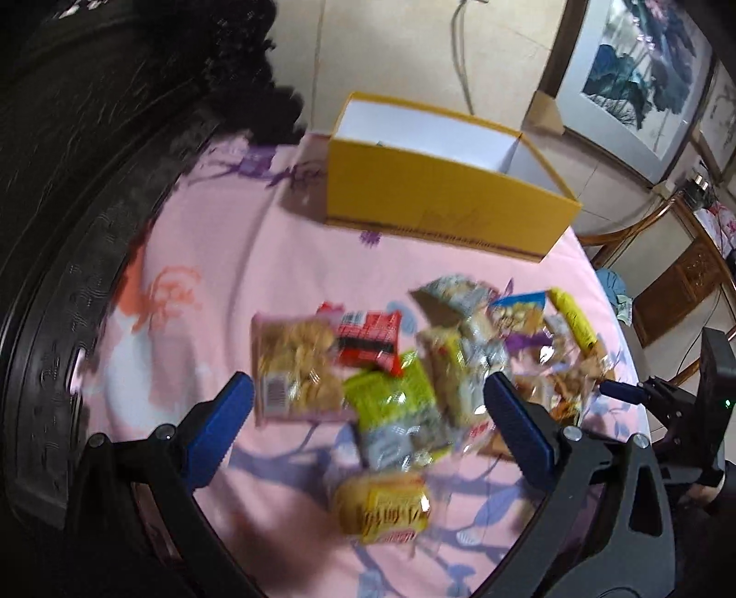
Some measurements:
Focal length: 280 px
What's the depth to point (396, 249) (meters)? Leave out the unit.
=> 0.346
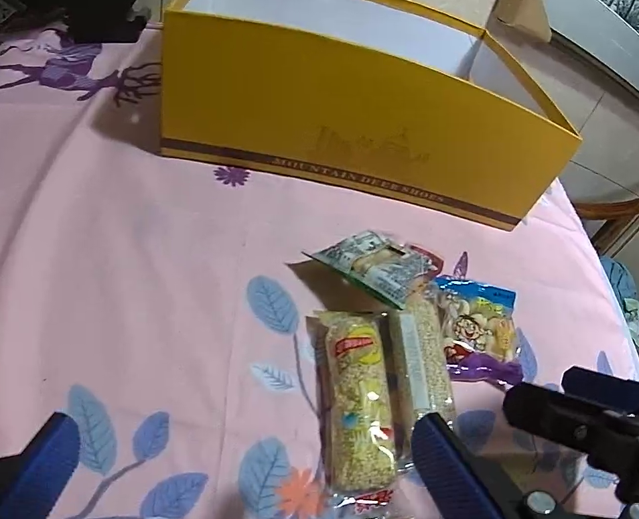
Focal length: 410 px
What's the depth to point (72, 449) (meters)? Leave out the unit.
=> 0.090
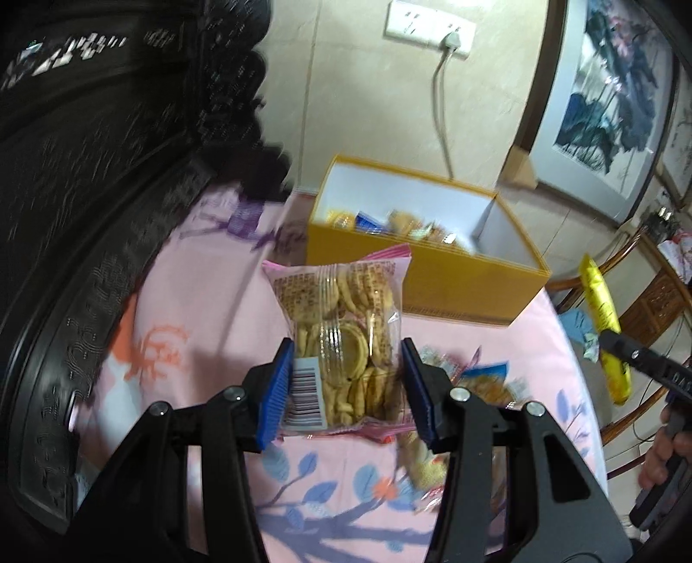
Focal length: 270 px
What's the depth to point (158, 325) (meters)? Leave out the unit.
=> 0.264
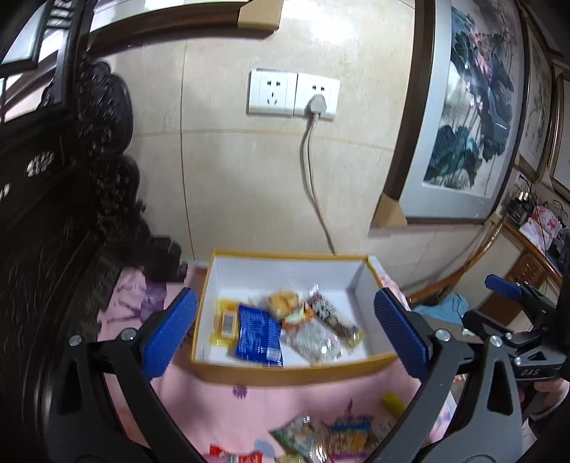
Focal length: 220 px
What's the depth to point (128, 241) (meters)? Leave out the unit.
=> 0.382
